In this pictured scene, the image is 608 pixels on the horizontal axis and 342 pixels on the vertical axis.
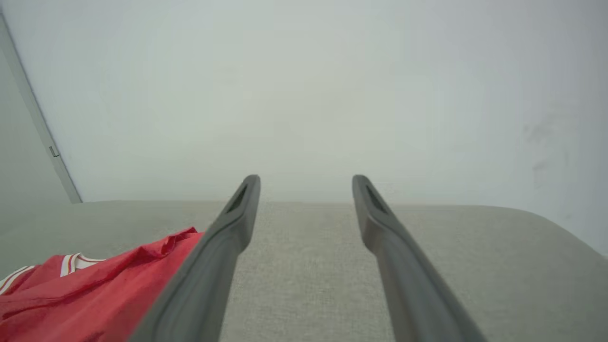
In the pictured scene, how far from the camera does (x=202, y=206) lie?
1.614 feet

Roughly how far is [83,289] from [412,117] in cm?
63.3

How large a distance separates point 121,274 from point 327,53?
533 millimetres

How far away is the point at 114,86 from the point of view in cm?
63.2

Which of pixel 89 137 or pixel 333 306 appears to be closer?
pixel 333 306

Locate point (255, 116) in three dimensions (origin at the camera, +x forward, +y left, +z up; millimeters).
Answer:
(597, 122, 137)

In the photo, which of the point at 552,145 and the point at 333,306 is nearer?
the point at 333,306

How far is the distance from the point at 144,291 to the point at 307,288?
18.0 centimetres

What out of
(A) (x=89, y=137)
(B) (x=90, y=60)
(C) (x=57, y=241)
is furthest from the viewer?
(A) (x=89, y=137)

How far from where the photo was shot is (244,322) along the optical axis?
0.236 metres

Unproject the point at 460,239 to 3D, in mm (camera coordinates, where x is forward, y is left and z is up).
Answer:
(336, -232, -103)

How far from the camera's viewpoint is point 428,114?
1.732 feet

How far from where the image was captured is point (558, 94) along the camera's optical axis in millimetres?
468

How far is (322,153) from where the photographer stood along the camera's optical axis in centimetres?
60.1

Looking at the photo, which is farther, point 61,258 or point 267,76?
point 267,76

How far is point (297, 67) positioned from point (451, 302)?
0.556 m

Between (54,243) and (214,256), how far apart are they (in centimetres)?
53.6

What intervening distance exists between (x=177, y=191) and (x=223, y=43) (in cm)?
45.6

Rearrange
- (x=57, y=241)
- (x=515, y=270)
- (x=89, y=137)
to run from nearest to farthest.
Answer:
1. (x=515, y=270)
2. (x=57, y=241)
3. (x=89, y=137)

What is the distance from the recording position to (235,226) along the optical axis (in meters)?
0.081

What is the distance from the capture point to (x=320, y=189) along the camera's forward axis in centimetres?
63.6

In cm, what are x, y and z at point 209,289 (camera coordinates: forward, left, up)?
(6.3, 2.6, -3.3)

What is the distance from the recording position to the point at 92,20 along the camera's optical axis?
1.895 ft
